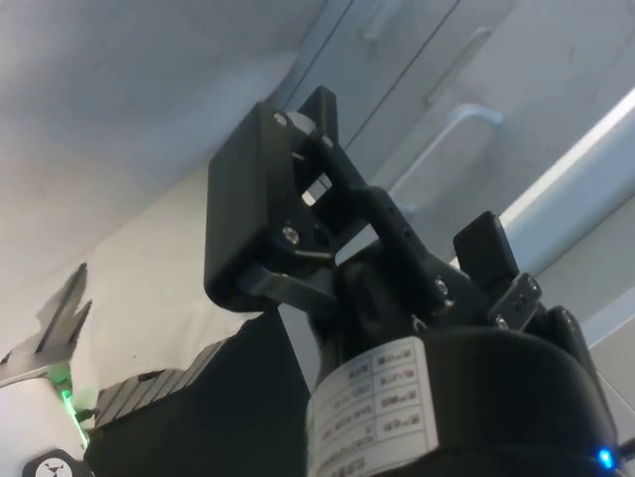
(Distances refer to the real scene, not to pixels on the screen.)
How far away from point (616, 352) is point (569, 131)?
3.682 ft

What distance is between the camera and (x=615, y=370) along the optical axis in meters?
1.238

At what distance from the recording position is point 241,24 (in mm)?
468

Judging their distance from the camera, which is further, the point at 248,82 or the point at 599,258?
the point at 248,82

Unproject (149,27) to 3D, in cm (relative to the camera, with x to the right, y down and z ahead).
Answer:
(-11.5, -15.1, 41.3)

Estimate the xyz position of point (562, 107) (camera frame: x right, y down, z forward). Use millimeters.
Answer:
(102, -59, 256)

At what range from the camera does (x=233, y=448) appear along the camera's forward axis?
1.152 m

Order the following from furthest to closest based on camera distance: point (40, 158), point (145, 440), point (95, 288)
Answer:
point (145, 440)
point (95, 288)
point (40, 158)

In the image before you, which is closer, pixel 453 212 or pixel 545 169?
pixel 545 169

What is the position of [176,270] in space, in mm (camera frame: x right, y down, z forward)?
(-175, 26, 737)

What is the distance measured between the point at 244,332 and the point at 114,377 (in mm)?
304

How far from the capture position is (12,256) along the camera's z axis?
0.506 metres

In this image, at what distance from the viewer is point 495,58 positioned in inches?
10.85

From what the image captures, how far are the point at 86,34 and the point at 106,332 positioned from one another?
45.2 centimetres

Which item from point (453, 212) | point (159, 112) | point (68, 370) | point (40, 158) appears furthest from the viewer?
point (68, 370)

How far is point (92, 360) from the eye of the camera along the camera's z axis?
0.716 meters

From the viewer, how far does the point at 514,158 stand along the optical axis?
271 millimetres

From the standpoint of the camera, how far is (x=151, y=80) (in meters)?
0.451

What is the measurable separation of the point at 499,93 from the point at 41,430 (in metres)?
0.600

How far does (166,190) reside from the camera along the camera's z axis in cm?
53.4

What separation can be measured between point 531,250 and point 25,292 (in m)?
0.438

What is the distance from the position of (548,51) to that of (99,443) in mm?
1052

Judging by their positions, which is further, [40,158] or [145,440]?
[145,440]
